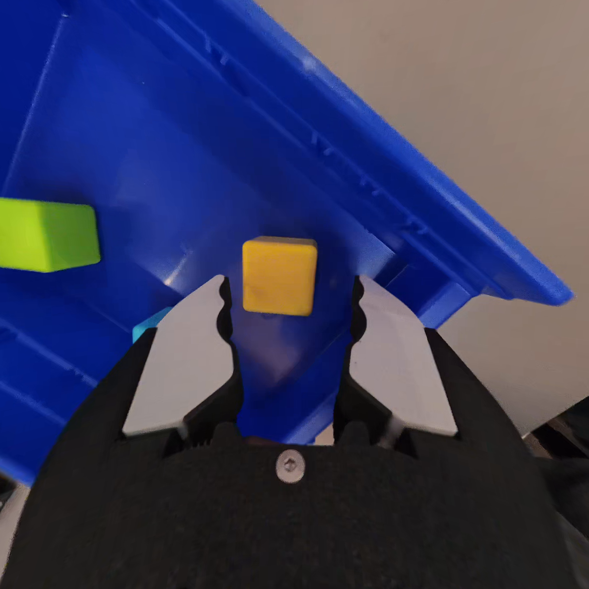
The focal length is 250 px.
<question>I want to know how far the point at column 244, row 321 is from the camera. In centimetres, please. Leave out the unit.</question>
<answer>19.6</answer>
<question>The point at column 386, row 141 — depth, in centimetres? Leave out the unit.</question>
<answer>6.6</answer>
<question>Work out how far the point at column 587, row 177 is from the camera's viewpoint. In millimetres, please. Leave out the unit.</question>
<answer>150</answer>
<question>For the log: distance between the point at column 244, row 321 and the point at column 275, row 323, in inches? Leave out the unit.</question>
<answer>1.0</answer>
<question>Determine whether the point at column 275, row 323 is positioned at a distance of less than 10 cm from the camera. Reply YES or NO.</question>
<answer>NO</answer>
